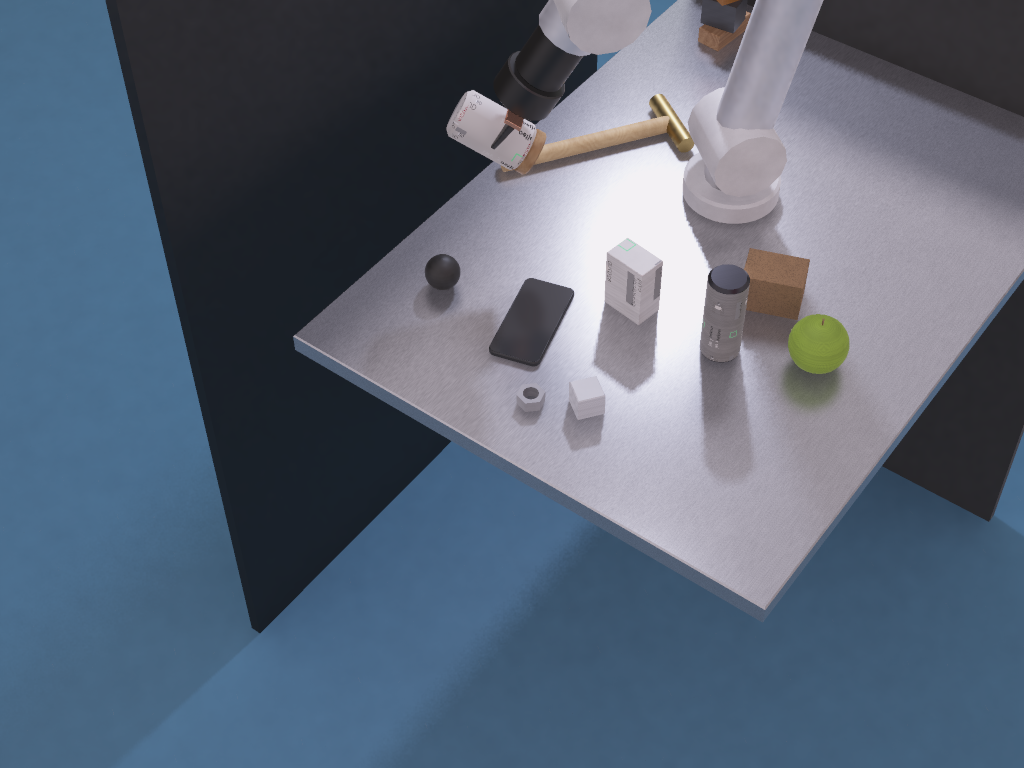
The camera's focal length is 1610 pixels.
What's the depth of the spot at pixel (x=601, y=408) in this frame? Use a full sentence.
In camera coordinates, the spot at pixel (x=601, y=408) has a depth of 2.03 m.

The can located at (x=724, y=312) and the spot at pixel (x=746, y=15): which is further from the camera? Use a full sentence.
Between the spot at pixel (x=746, y=15) and the can located at (x=724, y=312), the one that lies farther from the camera is the spot at pixel (x=746, y=15).

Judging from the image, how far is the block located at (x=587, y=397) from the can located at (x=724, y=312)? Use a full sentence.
Measured in 3D, the distance from the block located at (x=587, y=397) to the can located at (x=724, y=312) is 0.20 m.

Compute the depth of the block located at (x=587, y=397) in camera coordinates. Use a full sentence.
The distance from the camera to the block located at (x=587, y=397) is 2.01 m.

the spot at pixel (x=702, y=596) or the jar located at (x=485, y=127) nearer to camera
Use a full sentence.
Of the spot at pixel (x=702, y=596) and the jar located at (x=485, y=127), the shallower in depth is the jar located at (x=485, y=127).

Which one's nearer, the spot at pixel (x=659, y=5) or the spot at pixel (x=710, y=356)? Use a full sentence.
The nearer to the camera, of the spot at pixel (x=659, y=5) and the spot at pixel (x=710, y=356), is the spot at pixel (x=710, y=356).

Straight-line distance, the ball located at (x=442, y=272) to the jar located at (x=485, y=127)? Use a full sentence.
The 3D distance between the ball located at (x=442, y=272) and the jar located at (x=485, y=127) comes to 0.20 m.

